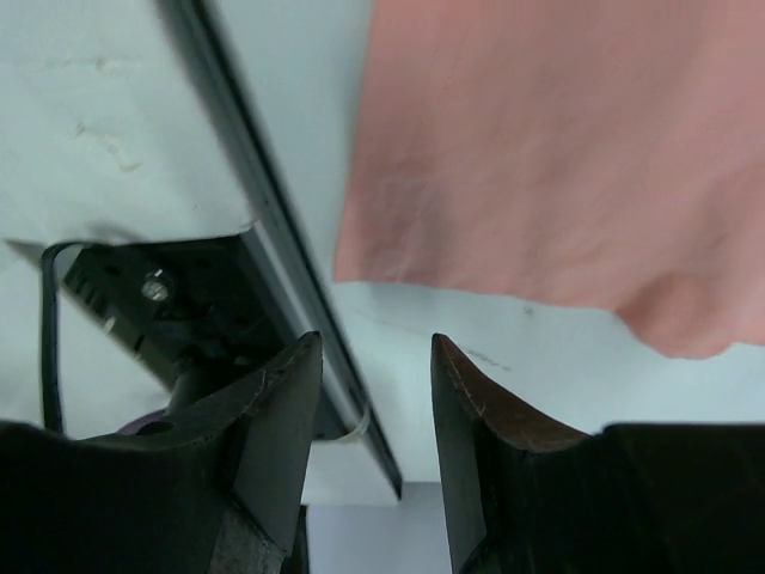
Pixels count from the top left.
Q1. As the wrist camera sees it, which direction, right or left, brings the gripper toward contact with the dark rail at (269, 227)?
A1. left

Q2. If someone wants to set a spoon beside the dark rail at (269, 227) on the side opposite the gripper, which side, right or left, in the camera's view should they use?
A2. left

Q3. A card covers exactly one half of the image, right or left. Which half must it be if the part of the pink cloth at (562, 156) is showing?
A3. left

